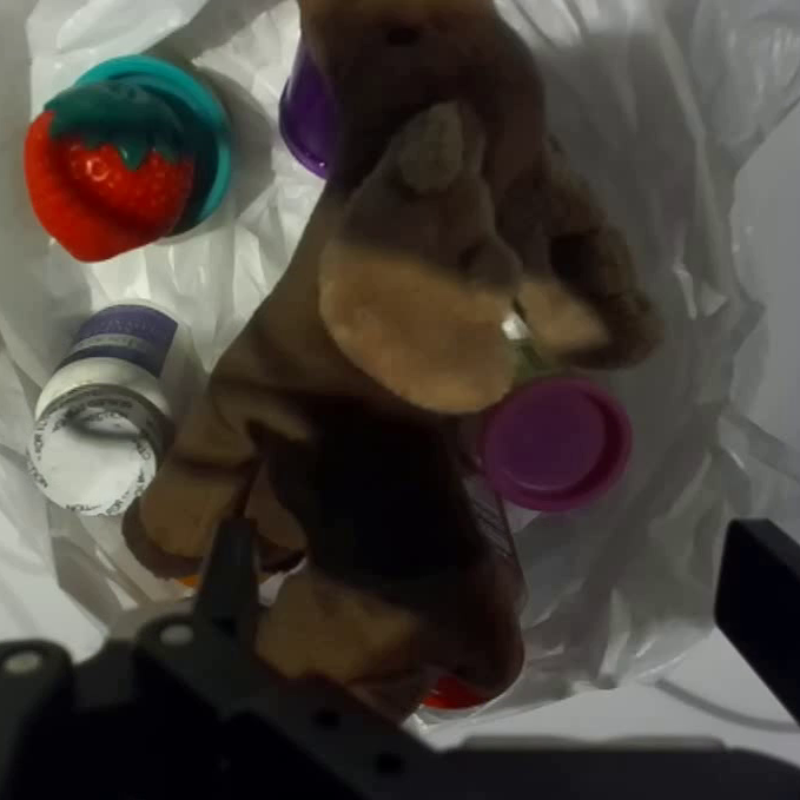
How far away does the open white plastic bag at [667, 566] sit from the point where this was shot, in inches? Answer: 11.5
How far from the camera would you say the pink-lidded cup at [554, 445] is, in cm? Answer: 29.7
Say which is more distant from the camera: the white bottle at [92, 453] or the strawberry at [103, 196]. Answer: white bottle
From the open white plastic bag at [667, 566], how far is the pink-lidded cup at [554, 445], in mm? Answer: 55
